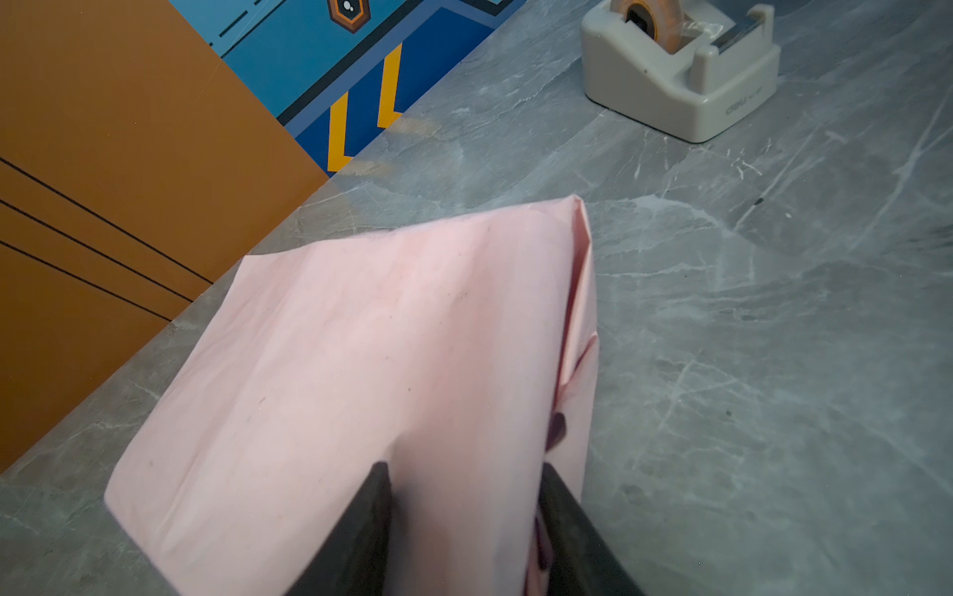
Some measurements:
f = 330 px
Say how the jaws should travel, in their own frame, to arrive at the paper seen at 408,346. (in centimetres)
1.8 centimeters left; 2.1 centimeters up; 3.3 centimeters forward.
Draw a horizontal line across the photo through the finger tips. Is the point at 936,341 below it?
No.
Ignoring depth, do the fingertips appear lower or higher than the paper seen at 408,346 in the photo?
Lower.
